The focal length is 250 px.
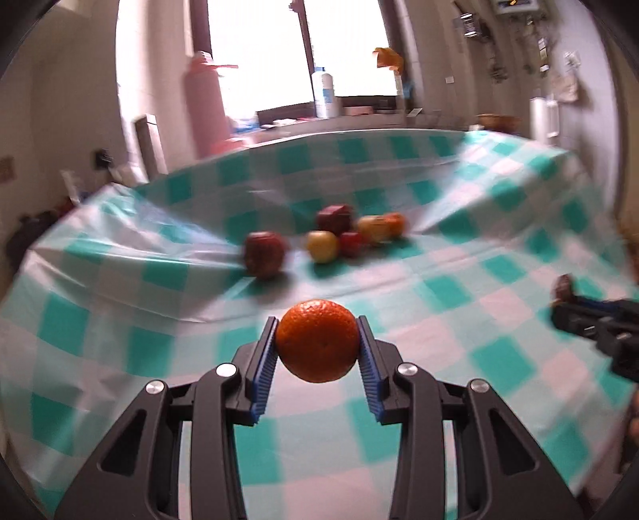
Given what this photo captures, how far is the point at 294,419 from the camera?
0.521 feet

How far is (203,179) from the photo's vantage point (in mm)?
391

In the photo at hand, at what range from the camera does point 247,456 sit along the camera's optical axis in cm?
13.3

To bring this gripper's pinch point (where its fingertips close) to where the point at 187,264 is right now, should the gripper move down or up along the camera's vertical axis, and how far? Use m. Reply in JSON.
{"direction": "up", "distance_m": 0.033}

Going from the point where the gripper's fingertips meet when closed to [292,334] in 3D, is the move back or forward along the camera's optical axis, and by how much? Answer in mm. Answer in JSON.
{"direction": "back", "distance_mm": 31}

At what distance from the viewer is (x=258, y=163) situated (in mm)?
402

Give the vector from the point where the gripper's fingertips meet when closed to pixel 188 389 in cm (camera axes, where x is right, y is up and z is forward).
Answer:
(-4.5, -0.9, -6.1)

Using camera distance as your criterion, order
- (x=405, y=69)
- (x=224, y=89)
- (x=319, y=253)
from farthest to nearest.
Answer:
(x=405, y=69) → (x=224, y=89) → (x=319, y=253)

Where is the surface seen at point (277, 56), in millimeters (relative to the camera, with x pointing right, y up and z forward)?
(-188, 956, 838)

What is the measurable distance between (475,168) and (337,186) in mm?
284

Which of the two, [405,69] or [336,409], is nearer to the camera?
[336,409]

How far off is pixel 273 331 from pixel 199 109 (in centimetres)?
64.8

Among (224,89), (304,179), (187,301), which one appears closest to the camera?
(187,301)

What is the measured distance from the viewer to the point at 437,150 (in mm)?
452

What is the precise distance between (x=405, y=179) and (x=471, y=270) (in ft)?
0.752

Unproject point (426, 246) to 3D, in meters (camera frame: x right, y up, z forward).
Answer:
(0.160, 0.025, 0.341)

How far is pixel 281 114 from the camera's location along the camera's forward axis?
0.954 meters

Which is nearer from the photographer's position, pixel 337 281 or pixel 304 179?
pixel 337 281

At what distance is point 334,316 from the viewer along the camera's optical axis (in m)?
0.103

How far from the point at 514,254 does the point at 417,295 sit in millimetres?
190

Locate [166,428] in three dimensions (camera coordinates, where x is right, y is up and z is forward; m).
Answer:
(-0.045, -0.050, 0.051)

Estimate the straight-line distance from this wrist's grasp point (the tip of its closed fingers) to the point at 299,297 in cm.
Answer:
15.7

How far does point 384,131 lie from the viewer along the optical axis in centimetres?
44.3

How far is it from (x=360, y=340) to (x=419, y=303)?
0.169m

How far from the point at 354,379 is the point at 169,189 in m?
0.436

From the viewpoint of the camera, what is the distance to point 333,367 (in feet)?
0.321

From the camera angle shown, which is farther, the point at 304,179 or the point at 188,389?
the point at 304,179
